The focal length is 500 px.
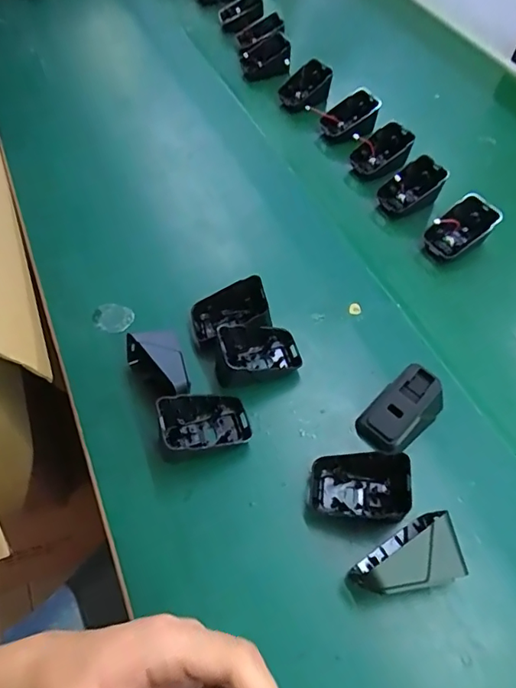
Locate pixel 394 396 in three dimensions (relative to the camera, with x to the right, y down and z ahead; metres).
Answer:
(0.102, 0.040, 0.376)

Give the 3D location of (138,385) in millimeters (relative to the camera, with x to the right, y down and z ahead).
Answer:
(-101, 35, 421)

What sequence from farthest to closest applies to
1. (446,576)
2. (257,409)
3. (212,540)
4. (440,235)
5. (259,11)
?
1. (259,11)
2. (440,235)
3. (257,409)
4. (212,540)
5. (446,576)

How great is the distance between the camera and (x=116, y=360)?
0.439m

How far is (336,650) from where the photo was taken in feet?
1.007

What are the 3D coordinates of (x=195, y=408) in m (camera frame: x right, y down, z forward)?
(-0.048, 0.050, 0.382)

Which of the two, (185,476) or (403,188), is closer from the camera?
(185,476)

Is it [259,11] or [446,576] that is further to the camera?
[259,11]

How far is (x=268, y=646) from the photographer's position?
0.310 metres

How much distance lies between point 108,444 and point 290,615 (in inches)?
7.62

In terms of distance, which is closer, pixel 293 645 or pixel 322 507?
pixel 293 645

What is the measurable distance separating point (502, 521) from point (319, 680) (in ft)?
0.561

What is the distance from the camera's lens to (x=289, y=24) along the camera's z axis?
110.9 centimetres

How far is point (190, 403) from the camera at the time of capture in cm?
37.8

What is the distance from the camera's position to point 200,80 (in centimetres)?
70.0

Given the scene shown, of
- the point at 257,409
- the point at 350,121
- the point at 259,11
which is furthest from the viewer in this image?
the point at 259,11

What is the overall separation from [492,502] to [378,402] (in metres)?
0.110

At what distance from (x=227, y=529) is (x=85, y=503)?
0.416 metres

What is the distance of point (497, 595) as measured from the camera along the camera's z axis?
32.9cm

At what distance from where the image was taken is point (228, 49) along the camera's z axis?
2.452 ft

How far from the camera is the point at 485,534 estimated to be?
1.157ft

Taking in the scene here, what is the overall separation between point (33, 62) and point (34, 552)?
74.0 cm

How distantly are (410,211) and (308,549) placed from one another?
0.363 meters
